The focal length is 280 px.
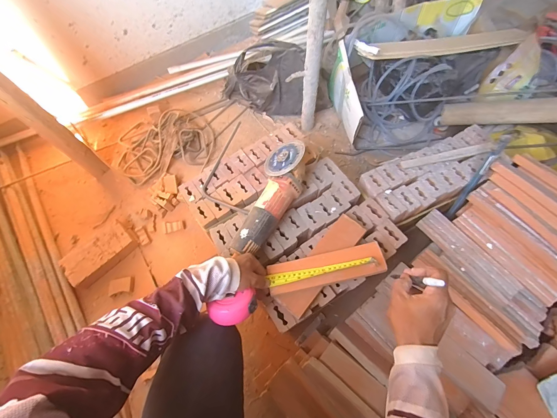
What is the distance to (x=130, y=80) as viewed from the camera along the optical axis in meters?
1.108

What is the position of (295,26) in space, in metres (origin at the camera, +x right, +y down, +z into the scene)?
(0.072, -0.769, 1.164)

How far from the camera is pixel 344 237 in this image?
0.594m

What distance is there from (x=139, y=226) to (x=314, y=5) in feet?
2.558

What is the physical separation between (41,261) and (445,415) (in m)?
1.026

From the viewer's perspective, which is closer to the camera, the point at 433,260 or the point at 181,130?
the point at 433,260

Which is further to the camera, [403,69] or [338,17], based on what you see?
[338,17]

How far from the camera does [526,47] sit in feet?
2.884

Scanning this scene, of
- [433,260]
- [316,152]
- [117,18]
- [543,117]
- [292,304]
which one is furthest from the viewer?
[117,18]

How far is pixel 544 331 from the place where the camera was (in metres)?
0.589

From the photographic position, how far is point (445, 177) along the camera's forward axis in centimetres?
66.1

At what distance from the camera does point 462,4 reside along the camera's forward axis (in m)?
0.930

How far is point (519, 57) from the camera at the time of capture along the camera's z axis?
2.923ft

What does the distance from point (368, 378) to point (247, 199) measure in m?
0.442

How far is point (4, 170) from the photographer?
93.2cm

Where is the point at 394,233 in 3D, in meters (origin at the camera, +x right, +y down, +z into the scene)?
(0.259, 0.054, 0.620)

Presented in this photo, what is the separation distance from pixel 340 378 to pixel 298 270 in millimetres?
220

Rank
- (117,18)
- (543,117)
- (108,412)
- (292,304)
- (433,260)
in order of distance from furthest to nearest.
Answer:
(117,18), (543,117), (433,260), (292,304), (108,412)

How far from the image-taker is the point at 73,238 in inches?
34.41

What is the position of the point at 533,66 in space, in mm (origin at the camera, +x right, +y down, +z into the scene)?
(829, -463, 900)

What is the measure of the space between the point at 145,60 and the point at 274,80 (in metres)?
0.549

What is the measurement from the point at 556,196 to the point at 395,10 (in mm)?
743

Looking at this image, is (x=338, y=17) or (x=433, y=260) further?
(x=338, y=17)
